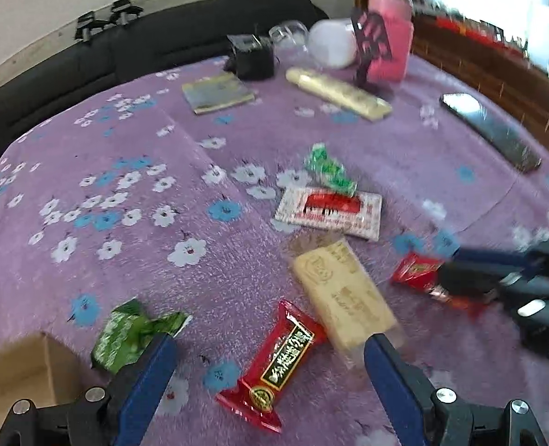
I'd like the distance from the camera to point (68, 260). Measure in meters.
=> It's roughly 0.184 m from the lens.
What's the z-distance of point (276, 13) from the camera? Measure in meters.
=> It's about 1.133 m away.
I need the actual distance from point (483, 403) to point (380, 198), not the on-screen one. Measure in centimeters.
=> 15.8 cm or so.
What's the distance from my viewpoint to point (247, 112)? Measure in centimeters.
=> It's roughly 31.6 cm from the lens.
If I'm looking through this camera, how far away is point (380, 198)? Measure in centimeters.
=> Looks like 20.3 cm.
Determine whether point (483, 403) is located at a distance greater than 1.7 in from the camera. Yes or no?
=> yes
